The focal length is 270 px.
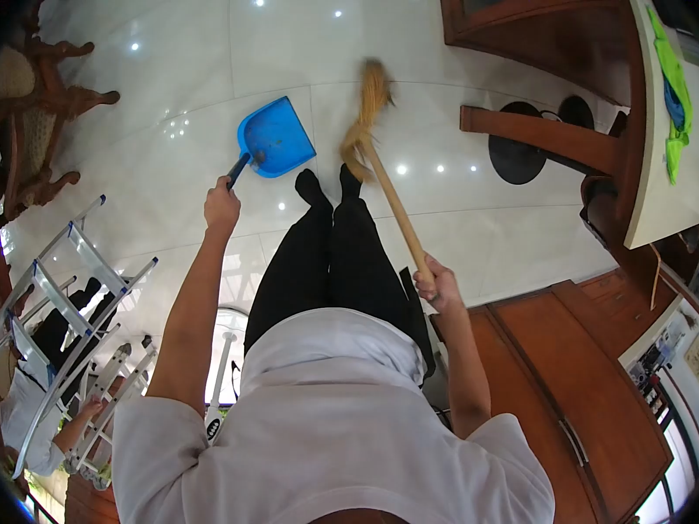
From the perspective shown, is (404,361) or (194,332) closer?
(194,332)

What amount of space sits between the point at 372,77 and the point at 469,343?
0.852m

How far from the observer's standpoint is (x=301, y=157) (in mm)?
977

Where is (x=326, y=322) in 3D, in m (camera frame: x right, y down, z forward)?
(-0.032, 0.084, 0.364)

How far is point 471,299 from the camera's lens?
1.509m

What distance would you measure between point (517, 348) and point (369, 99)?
4.391ft

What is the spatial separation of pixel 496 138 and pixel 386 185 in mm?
754

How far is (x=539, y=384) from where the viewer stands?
0.953m

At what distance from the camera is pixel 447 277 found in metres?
0.476

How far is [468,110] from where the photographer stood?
0.913m

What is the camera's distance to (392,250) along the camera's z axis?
0.652 metres

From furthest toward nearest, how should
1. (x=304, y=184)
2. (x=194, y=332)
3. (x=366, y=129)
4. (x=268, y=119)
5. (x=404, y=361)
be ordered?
(x=304, y=184) > (x=268, y=119) > (x=366, y=129) > (x=404, y=361) > (x=194, y=332)

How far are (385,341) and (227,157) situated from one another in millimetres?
981

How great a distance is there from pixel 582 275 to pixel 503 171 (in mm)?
1387

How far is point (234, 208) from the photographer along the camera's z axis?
1.483 ft

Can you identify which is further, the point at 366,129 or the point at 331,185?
the point at 331,185

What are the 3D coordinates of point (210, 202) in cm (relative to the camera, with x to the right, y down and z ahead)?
(-25.5, -10.8, 43.7)

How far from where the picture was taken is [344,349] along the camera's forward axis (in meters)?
0.338

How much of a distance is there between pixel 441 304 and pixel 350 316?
191 millimetres

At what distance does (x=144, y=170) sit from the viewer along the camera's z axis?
135.7 cm

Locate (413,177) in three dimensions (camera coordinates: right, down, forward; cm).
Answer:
(26.7, -35.5, 106.6)

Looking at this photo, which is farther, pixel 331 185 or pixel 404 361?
pixel 331 185

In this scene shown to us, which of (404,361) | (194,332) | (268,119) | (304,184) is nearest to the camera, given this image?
(194,332)
